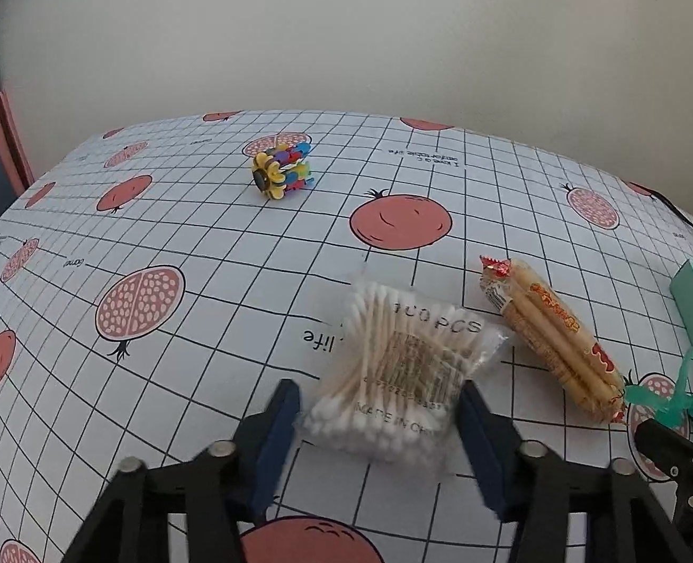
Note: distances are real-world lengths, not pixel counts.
Operator: Please determine how far apart point (528,284) and point (357,326) are.
Robot: 80 millimeters
Operator: Which sits in front relative to the camera, point (357,326) or point (388,154)?
Robot: point (357,326)
Operator: Please give distance of point (601,429) from point (443,233).
Robot: 155 millimeters
Operator: Determine the distance from point (417,25) to point (388,154).
Robot: 232 millimeters
Operator: distance from camera to point (512,307)?
Robot: 130 millimeters
